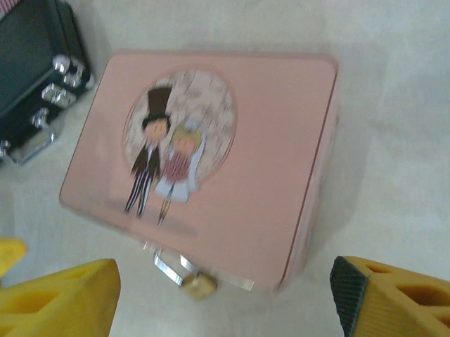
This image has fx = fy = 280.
### What is the two-direction offset between the gripper axis and the padlock @ (199, 284)? Answer in mm. Format: JSON Positive means right and up.
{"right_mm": -24, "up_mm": -151}

### How far does the camera sit from the padlock @ (199, 284)? Answer in mm. Format: JSON
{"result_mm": 274}

### sideways offset the pink tin @ (202, 152) vs gripper
Answer in mm. Format: JSON Positive means right.
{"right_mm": -18}

### Along the direction of approach, how far does the pink tin @ (202, 152) lie ahead of the tips? Answer in mm. Format: JSON
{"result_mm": 143}

